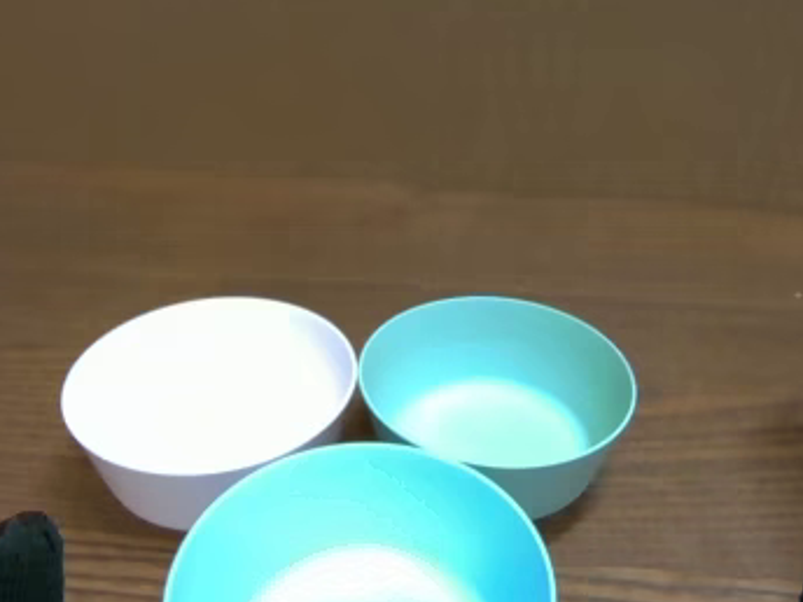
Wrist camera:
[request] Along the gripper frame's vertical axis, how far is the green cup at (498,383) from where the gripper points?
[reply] Down 143 millimetres
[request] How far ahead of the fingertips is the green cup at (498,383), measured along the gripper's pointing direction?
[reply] 254 millimetres
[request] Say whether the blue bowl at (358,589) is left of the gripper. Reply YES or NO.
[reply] YES
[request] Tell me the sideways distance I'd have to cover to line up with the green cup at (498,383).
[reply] Right 29 millimetres
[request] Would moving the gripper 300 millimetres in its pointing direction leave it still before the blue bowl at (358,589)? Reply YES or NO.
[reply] NO
